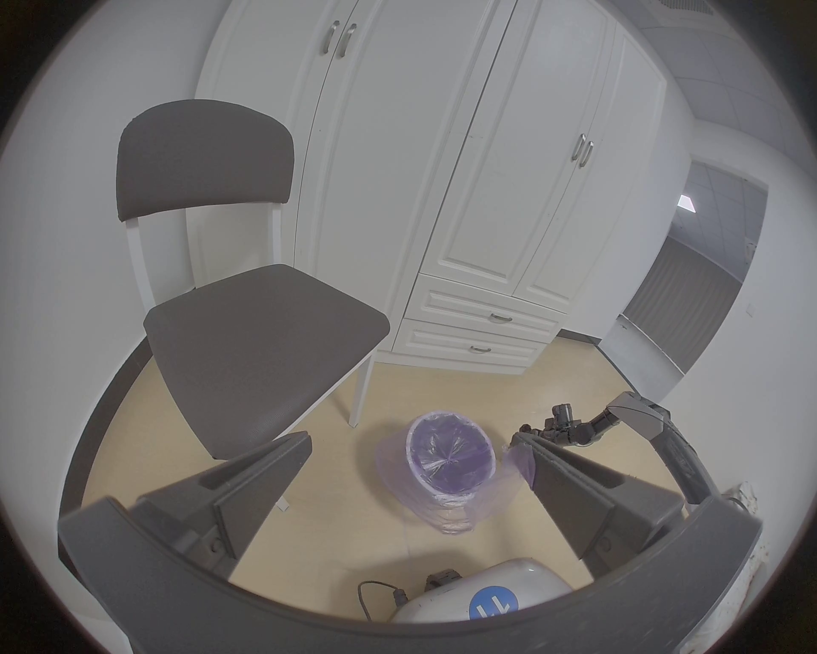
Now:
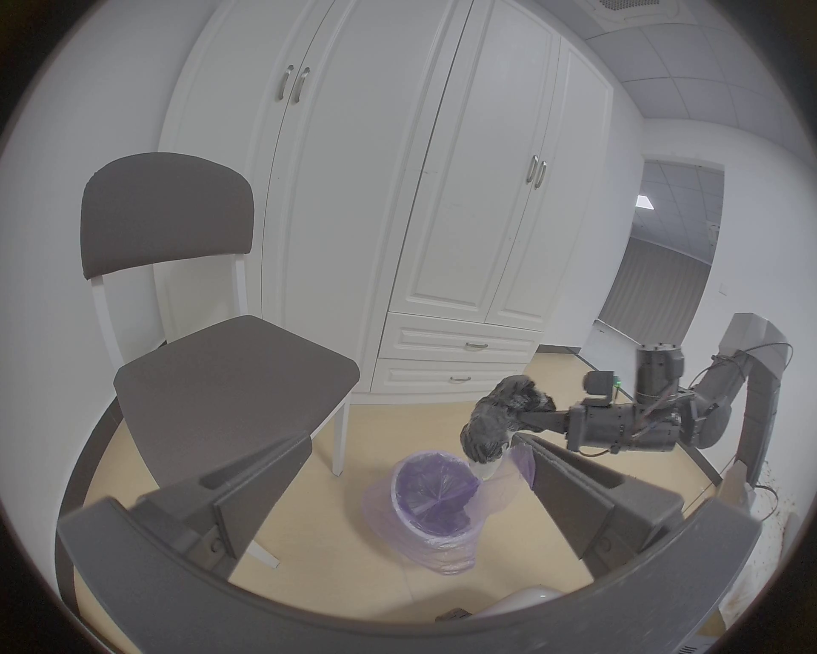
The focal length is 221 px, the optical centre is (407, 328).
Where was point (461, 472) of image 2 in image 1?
[473, 436]
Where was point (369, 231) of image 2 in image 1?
[409, 190]
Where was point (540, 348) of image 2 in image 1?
[562, 332]
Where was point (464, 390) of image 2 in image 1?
[483, 360]
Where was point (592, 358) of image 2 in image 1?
[611, 352]
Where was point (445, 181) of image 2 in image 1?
[490, 148]
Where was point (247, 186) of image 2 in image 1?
[288, 136]
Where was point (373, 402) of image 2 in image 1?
[393, 361]
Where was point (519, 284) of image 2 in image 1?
[551, 262]
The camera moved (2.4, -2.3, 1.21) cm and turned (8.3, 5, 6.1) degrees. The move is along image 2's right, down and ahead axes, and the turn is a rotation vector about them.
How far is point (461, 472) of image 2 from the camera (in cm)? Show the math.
Match in image 1: (473, 436)
Lens distortion: too large to triangulate
Estimated depth ≈ 49.6 cm
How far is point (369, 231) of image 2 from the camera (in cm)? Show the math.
Match in image 1: (409, 190)
Lens distortion: too large to triangulate
Estimated depth ≈ 59.3 cm
